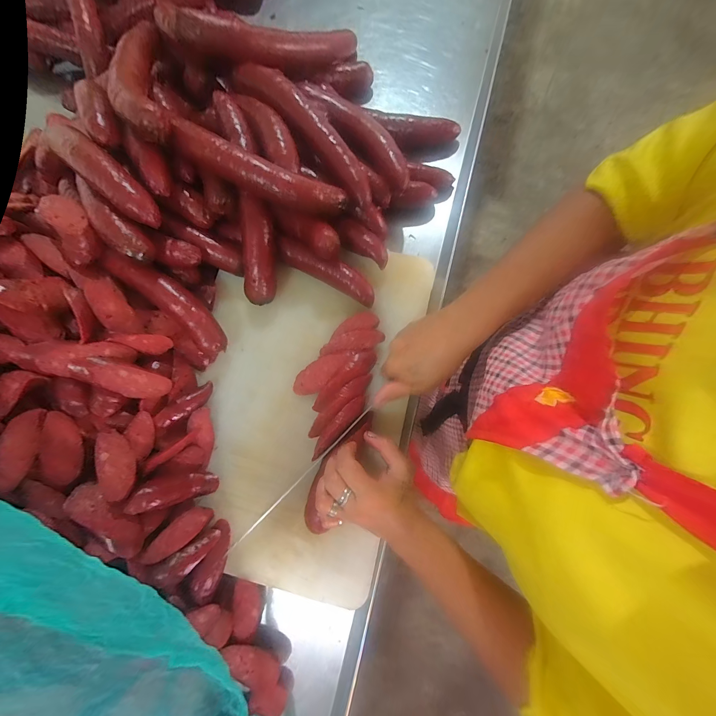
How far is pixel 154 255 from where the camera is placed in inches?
13.76

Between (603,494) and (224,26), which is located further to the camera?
(224,26)

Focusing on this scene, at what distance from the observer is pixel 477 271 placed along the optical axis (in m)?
1.360

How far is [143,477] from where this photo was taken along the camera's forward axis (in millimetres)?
329

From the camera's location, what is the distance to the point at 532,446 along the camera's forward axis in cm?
20.1

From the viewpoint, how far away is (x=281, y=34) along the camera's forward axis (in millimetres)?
396

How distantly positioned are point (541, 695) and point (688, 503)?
21.8cm

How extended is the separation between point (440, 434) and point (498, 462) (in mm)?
252

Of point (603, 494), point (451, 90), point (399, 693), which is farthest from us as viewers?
point (399, 693)

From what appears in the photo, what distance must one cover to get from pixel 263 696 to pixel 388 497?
0.279 metres

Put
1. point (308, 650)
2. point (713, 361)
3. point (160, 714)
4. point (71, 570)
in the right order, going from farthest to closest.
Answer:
point (308, 650) > point (160, 714) > point (71, 570) > point (713, 361)

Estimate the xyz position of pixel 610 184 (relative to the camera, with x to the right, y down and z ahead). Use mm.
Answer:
(201, -138, 240)

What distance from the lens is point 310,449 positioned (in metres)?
0.367

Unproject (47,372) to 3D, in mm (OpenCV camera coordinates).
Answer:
(-311, 15, 303)

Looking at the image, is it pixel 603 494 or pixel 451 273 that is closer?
pixel 603 494

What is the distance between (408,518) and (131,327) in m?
0.369

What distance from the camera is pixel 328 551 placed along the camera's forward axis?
349 mm

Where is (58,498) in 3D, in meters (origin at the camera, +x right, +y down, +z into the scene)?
(-0.305, 0.144, 0.308)

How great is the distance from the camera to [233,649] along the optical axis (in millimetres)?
335

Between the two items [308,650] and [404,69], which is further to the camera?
[404,69]

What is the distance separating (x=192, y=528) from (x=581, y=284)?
44.9 cm

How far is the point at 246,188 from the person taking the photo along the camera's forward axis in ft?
1.106

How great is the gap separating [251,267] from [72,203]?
0.704 ft
